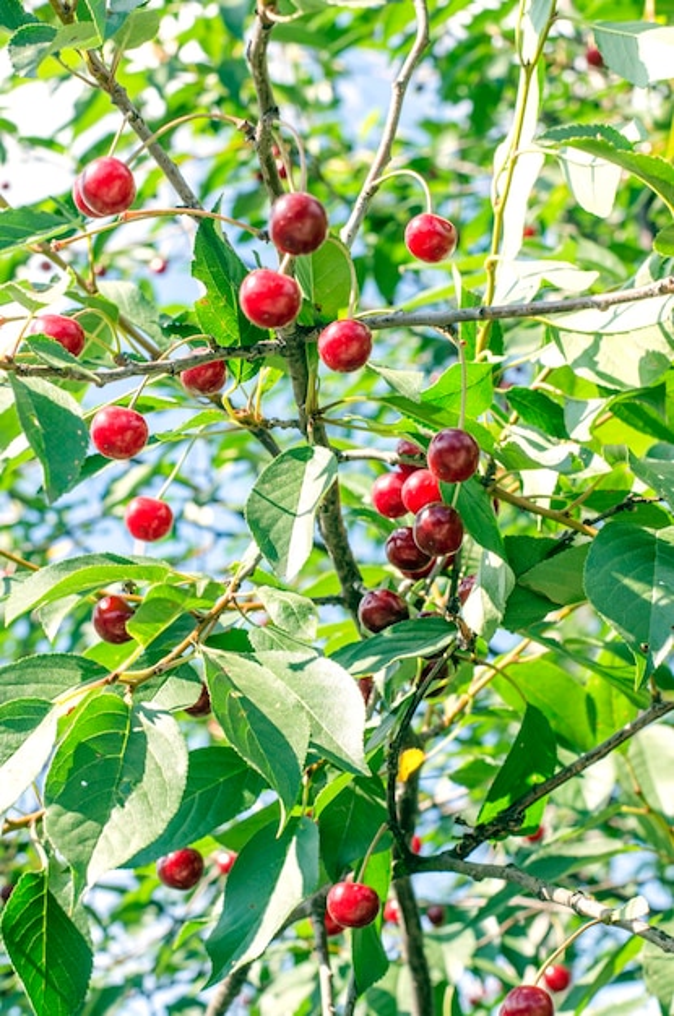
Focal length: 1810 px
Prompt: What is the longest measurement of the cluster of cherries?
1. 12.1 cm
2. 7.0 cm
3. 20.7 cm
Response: 2. 7.0 cm

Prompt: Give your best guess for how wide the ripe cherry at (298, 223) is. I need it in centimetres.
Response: 1.8 cm.

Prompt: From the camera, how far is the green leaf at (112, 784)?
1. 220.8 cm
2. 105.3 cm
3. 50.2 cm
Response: 3. 50.2 cm

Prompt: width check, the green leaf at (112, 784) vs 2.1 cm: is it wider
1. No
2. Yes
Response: 2. Yes

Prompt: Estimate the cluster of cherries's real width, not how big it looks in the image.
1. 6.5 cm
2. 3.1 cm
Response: 2. 3.1 cm

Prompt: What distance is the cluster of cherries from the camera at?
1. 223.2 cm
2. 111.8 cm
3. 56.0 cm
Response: 3. 56.0 cm

